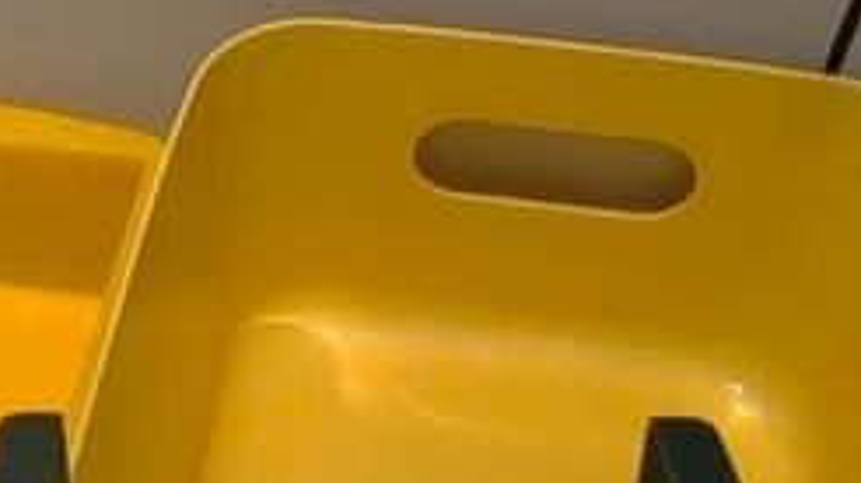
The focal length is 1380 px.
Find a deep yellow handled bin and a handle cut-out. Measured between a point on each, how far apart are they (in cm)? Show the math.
Deep yellow handled bin: at (432, 260), depth ~ 42.7 cm
Handle cut-out: at (488, 159), depth ~ 40.6 cm
Offset across the image ~ 3.4 cm
Depth offset = 42.7 - 40.6 = 2.1 cm
Distance = sqrt(offset across the image**2 + depth offset**2) = sqrt(3.4**2 + 2.1**2) = 4.0 cm
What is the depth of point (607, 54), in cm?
36.9
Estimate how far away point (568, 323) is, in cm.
43.6
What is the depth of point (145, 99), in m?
0.417
